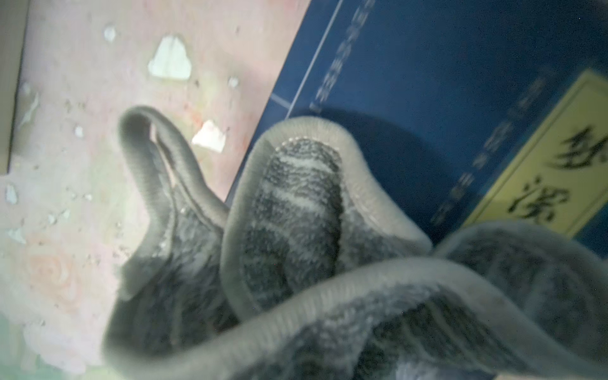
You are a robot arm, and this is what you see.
Pixel (x=340, y=101) appears at a camera distance of 0.087m.
The range from the camera to pixel (x=63, y=49) is 0.101m.
The estimated depth of pixel (x=503, y=142) from the camera is 0.081m.
Of the two, pixel (x=62, y=165) and pixel (x=374, y=139), the farther is pixel (x=62, y=165).
As far as I can tell, pixel (x=541, y=193) is 0.082m from the camera.
Pixel (x=545, y=161) is at a depth of 0.080m.
The distance of pixel (x=63, y=49) from pixel (x=374, y=139) is about 0.151m.
